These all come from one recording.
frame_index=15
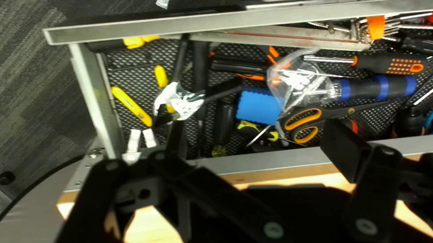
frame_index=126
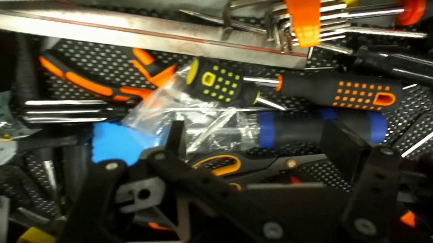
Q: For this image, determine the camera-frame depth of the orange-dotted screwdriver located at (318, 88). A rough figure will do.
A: About 26 cm.
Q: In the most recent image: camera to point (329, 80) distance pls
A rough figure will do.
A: About 25 cm.
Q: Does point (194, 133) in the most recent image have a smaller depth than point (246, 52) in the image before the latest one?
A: Yes.
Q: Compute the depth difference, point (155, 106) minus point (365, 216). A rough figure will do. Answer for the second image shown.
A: About 18 cm.
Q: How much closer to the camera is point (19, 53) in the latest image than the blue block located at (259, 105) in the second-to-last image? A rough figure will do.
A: 16 cm.
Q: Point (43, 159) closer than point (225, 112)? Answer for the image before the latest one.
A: No.
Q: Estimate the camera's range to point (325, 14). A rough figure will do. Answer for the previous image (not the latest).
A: About 31 cm.
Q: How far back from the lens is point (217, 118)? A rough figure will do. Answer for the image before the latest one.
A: About 40 cm.
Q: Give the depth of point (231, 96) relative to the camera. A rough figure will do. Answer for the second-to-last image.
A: About 39 cm.
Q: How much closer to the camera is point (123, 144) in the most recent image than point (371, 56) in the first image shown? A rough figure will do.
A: 13 cm.
